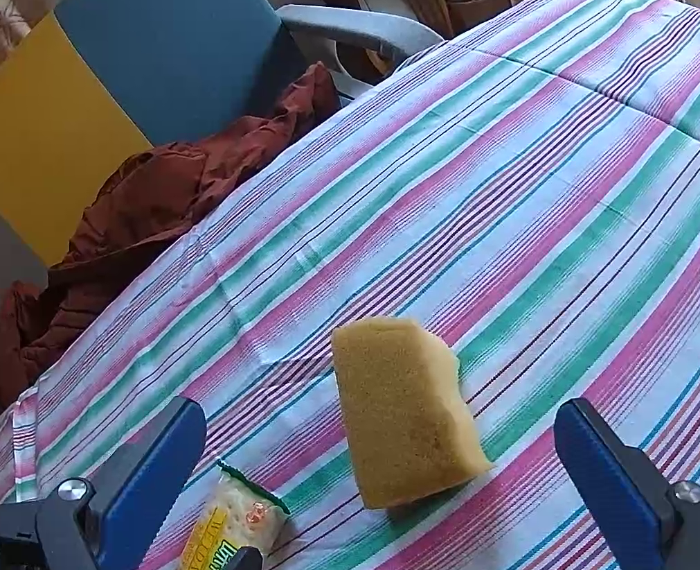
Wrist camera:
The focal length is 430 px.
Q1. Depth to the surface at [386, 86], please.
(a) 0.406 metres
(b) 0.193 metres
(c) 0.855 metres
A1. a

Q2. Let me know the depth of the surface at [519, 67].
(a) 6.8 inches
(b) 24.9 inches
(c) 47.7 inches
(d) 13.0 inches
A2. d

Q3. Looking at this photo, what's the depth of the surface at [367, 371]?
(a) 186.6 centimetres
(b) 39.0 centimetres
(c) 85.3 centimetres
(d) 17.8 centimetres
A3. d

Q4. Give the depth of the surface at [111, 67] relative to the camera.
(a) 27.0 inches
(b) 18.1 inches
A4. a

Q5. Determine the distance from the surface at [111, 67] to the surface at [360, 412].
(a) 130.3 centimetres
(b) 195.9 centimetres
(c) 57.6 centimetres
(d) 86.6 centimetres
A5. d

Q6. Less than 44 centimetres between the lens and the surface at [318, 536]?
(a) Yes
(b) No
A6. a

